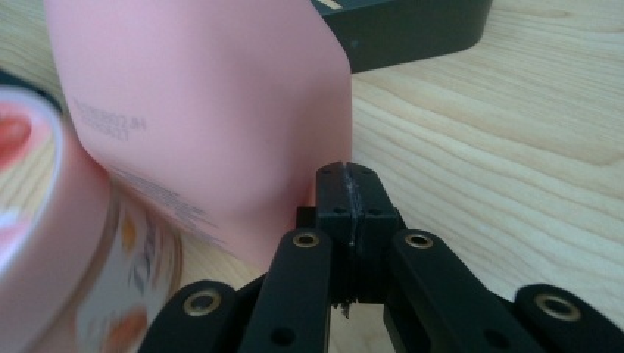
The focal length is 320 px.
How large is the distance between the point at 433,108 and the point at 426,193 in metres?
0.052

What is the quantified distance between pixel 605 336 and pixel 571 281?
8.6 cm

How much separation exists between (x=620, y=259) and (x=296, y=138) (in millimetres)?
131

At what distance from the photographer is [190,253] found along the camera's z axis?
0.144 metres

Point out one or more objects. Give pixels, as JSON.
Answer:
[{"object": "tub", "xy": [66, 243]}]

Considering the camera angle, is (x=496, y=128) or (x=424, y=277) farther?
(x=496, y=128)

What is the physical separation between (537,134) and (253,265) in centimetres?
14.6

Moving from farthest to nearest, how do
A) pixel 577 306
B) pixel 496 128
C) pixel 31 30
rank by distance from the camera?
pixel 31 30 > pixel 496 128 > pixel 577 306

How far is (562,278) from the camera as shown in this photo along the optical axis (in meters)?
0.119

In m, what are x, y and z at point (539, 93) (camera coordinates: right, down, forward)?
(0.120, -0.044, 0.166)

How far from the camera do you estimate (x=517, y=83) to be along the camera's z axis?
171mm

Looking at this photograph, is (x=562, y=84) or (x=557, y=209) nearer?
(x=557, y=209)

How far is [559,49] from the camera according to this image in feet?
0.592

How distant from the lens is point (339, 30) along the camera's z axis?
0.540ft

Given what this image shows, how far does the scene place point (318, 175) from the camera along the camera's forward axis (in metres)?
0.100

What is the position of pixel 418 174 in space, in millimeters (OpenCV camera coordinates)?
(51, -1, 149)

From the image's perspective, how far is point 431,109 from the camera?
0.169 meters

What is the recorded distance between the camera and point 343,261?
0.081m
